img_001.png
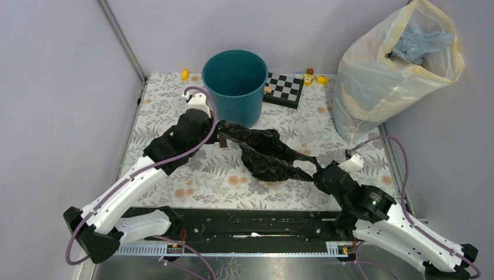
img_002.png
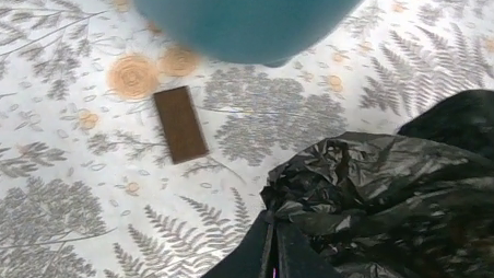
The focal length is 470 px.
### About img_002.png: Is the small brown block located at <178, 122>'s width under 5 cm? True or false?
True.

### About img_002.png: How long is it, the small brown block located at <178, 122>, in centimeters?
Approximately 6.0 cm.

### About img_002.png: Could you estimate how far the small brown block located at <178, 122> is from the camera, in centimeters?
Approximately 38.4 cm.

